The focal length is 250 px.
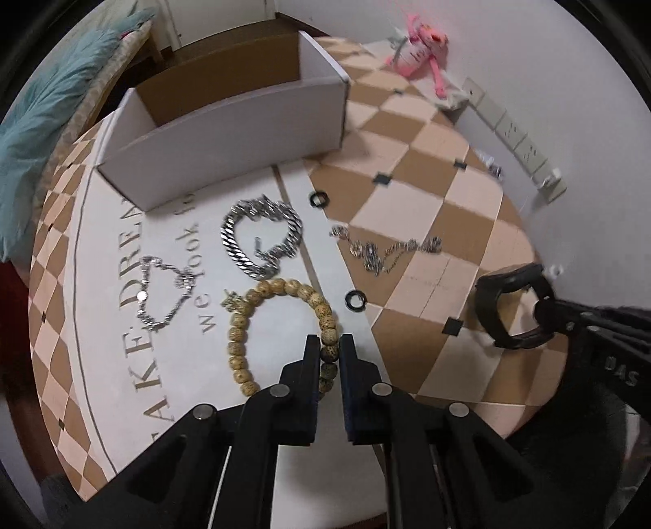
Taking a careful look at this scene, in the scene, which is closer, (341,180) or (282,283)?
(282,283)

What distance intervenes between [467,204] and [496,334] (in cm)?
11.3

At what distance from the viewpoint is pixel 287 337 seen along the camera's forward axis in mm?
144

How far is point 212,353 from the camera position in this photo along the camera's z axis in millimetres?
139

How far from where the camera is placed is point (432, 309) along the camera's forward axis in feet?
0.50

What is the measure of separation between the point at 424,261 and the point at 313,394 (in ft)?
0.40

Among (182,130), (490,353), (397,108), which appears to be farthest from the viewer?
(397,108)

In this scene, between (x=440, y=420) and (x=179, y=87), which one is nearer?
(x=440, y=420)

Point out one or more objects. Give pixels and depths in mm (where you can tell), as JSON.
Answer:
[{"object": "wooden bead bracelet", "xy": [276, 321]}, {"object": "thin silver bracelet", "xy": [162, 289]}, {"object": "thick silver chain bracelet", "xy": [262, 236]}, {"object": "silver charm chain", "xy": [372, 256]}, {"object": "open white cardboard box", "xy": [228, 134], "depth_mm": 136}, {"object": "teal fluffy cushion", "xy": [44, 114]}]

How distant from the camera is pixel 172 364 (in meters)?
0.14

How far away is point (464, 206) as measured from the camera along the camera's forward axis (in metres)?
0.17

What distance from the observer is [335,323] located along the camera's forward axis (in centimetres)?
14.8

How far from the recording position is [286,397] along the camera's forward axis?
0.232 feet

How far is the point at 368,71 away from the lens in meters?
0.23

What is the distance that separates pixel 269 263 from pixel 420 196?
4.81 inches

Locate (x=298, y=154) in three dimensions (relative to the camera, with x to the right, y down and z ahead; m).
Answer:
(-0.022, -0.095, 0.179)

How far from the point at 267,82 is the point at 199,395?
0.28 meters

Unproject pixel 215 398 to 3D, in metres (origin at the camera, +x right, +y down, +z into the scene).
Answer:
(-0.069, 0.076, 0.131)
